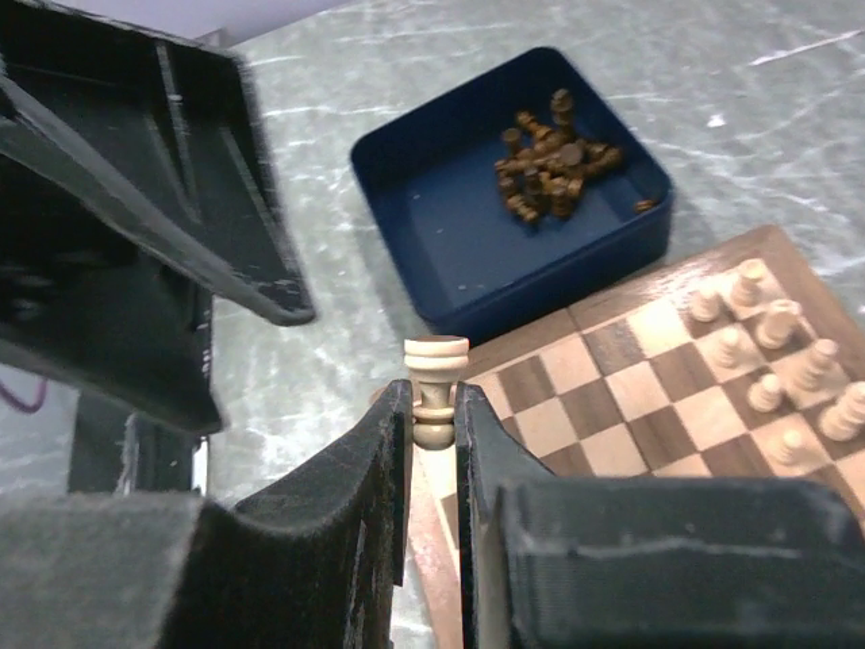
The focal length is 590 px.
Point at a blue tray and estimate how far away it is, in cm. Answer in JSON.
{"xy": [433, 172], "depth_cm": 49.9}
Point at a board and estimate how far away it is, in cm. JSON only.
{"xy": [612, 395], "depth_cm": 35.1}
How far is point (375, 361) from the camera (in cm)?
43.3
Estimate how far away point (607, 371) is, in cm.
35.9
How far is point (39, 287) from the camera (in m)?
0.180
